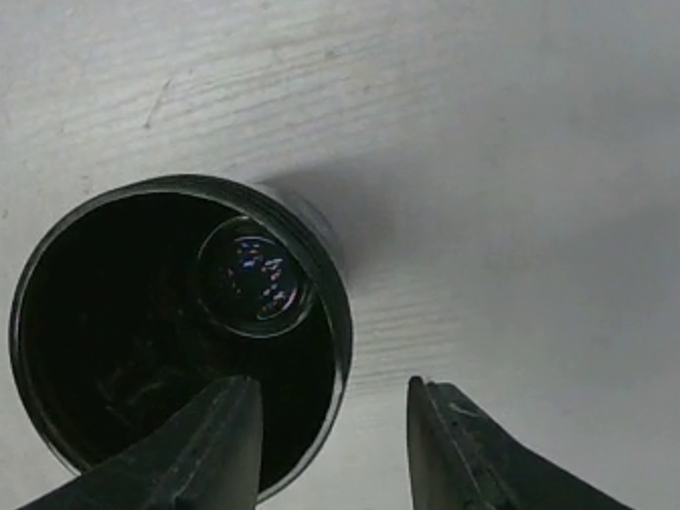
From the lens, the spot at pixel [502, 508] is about 8.1cm away.
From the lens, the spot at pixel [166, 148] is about 31.0cm away.
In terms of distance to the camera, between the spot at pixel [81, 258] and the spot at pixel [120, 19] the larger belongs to the spot at pixel [120, 19].
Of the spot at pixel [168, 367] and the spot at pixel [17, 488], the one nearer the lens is the spot at pixel [168, 367].
